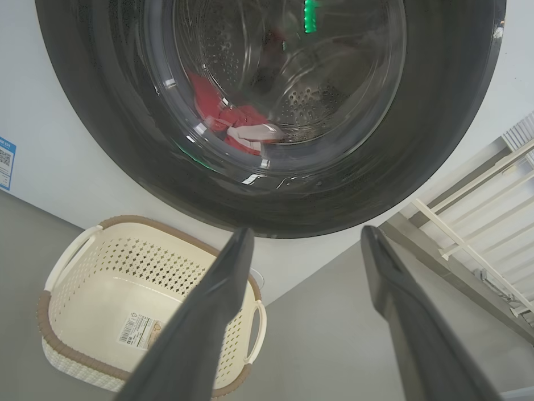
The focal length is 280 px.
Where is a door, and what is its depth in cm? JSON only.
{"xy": [442, 104], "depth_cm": 32.8}
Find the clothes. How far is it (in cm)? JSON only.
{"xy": [227, 116], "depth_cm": 43.9}
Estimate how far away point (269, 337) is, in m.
0.676
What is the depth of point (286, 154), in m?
0.454
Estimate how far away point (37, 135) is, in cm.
38.5
